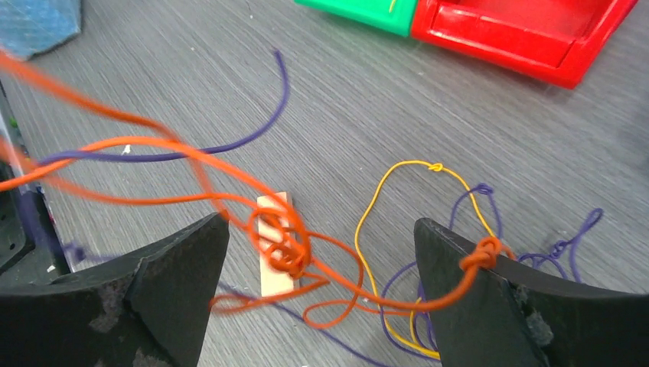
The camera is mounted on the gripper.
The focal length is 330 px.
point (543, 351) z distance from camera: 6.4 centimeters
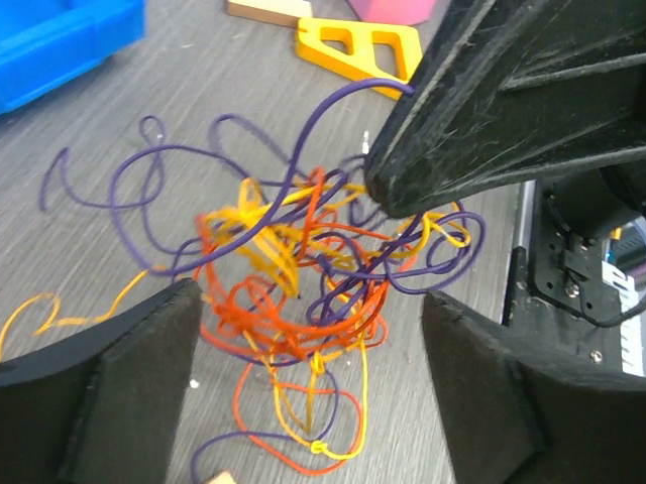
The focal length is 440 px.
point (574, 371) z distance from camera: 7.7 centimeters
